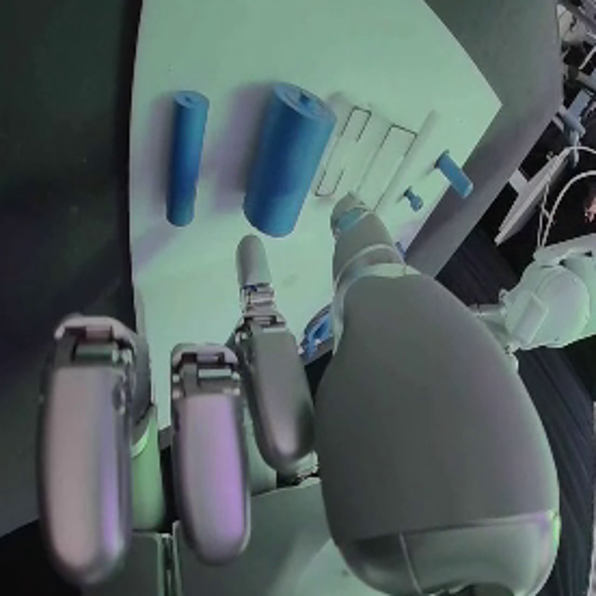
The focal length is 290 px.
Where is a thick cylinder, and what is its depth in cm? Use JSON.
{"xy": [296, 126], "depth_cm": 11.6}
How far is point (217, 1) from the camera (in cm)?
8.1
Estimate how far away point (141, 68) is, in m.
0.081
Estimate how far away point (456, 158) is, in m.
0.307
